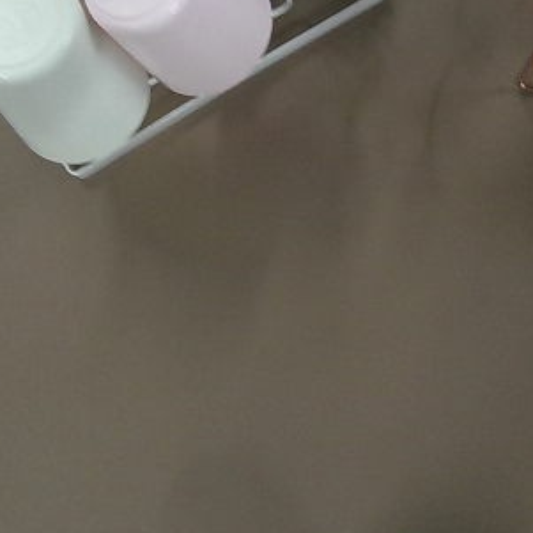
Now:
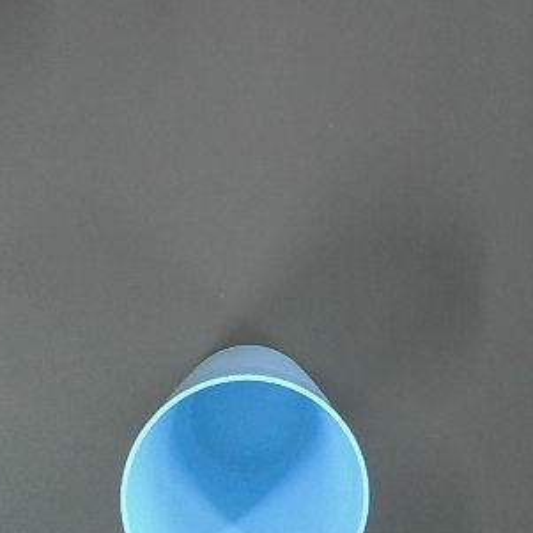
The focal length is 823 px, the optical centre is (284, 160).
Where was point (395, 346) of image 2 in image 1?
out of view
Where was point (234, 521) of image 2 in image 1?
out of view
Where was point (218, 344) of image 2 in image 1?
out of view
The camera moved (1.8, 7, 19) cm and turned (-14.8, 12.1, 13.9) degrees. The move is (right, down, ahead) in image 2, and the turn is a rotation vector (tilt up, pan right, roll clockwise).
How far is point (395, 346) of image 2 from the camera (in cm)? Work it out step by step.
In image 1: out of view, so can't triangulate
Estimated depth ≈ 34.0 cm
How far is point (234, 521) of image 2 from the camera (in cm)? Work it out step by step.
In image 1: out of view, so can't triangulate
Estimated depth ≈ 31.3 cm
